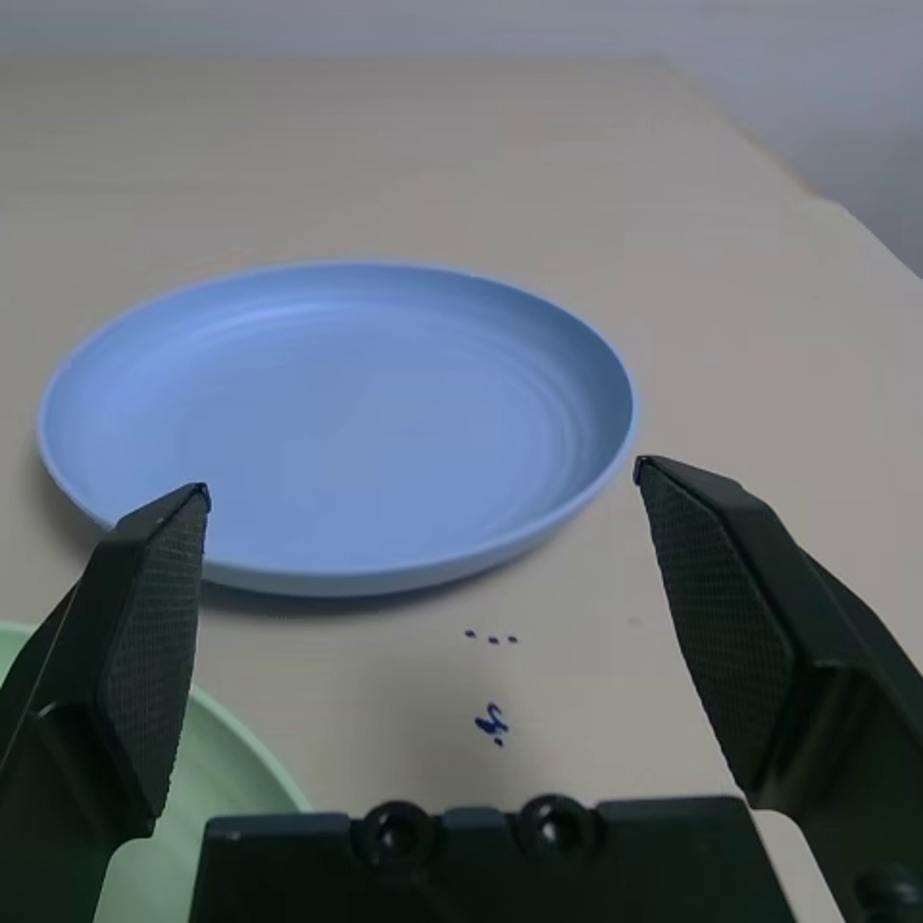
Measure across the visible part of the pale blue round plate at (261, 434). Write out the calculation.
Physical size ≈ 17.9 cm
Opposite edges: (40, 447), (639, 414)
Size in pixels = √((639 − 40)² + (447 − 414)²) = 600 px
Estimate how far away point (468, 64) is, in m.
0.883
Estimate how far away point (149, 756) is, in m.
0.089
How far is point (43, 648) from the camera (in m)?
0.085
